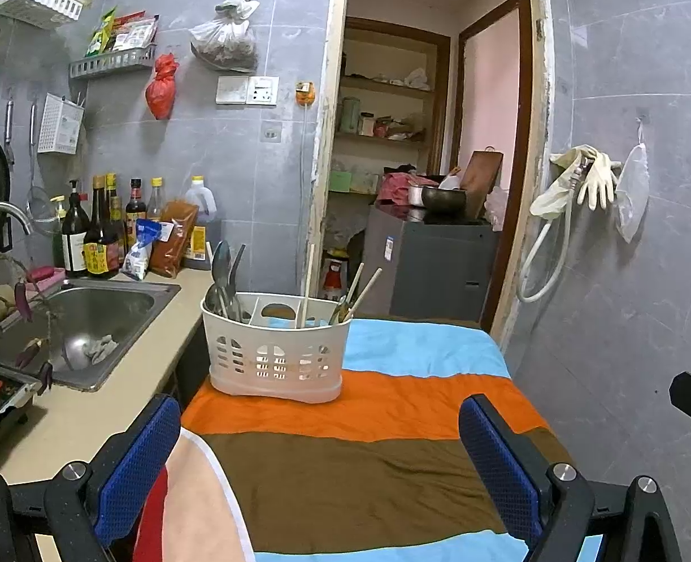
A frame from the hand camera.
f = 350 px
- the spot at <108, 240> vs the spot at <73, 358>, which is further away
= spot at <108, 240>
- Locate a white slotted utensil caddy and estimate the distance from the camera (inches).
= <276, 353>, 16.1 inches
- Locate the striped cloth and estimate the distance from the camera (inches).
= <371, 484>, 12.7 inches
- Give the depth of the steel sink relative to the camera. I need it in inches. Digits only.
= 27.6
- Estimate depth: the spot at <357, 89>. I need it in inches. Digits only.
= 83.0
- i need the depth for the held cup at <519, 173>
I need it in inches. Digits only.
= no held cup in view
